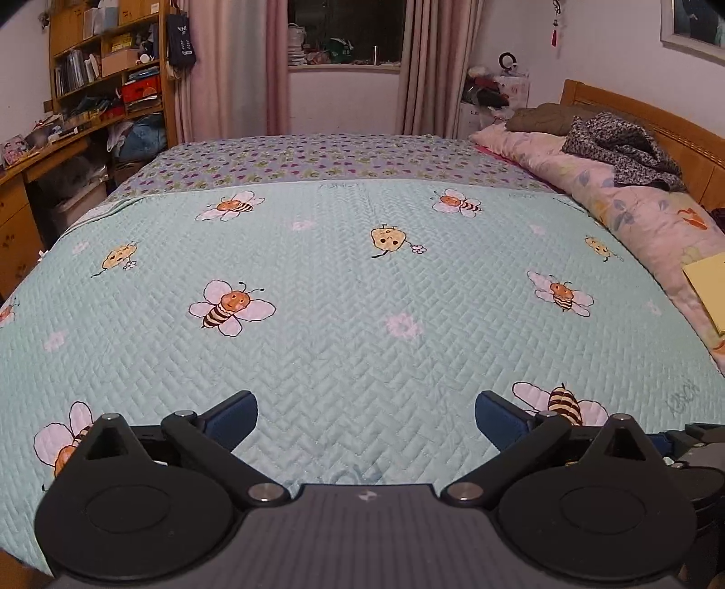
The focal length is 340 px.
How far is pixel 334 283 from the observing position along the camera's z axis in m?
0.546

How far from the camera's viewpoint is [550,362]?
0.431 m

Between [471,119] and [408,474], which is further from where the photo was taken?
[471,119]

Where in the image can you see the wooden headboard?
(644, 109)

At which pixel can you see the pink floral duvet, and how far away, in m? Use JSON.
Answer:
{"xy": [644, 217], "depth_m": 0.691}

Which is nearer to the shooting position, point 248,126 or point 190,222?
point 190,222

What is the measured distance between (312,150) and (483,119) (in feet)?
5.108

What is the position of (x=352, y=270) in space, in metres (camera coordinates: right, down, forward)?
(-0.023, -0.071, 0.578)

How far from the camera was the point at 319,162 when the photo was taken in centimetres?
111.3

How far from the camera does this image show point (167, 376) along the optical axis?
0.377m

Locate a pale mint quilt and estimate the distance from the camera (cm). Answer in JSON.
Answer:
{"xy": [344, 317], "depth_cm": 48.6}

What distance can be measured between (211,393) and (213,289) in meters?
0.216

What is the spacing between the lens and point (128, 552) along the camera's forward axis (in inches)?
1.37

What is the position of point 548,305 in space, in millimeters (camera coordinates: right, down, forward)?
(322, -13, 539)

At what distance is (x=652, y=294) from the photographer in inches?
23.55

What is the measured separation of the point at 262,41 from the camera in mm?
1689

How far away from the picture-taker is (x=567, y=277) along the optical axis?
24.38 inches

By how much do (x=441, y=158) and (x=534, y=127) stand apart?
0.510m

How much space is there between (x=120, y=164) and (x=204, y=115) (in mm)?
689
